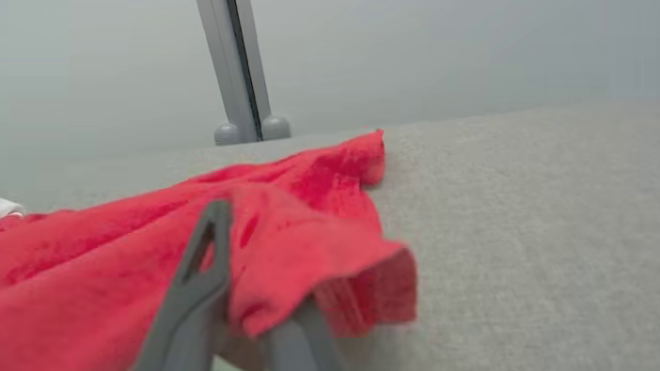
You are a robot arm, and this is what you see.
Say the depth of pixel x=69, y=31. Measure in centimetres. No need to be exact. 56 centimeters
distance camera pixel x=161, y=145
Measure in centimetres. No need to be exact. 66 centimeters
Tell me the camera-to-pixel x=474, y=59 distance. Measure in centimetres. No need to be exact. 61 centimeters
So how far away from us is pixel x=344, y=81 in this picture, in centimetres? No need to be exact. 62 centimeters
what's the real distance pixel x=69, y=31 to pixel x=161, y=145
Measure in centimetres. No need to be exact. 20 centimeters
